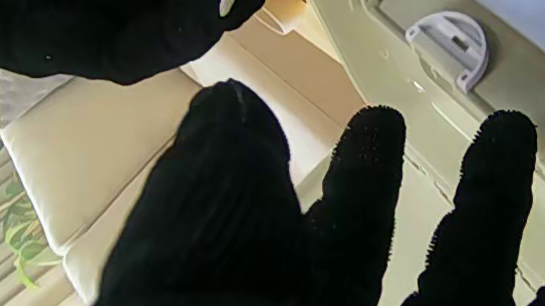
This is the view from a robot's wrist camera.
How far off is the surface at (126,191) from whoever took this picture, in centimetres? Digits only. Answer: 62.4
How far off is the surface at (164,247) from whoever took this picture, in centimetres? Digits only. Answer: 6.4
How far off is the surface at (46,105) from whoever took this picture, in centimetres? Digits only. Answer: 71.5
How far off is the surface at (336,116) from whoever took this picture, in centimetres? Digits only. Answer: 60.1
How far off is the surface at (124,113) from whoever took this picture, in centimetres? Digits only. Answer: 67.4
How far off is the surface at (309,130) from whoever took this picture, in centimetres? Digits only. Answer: 59.9
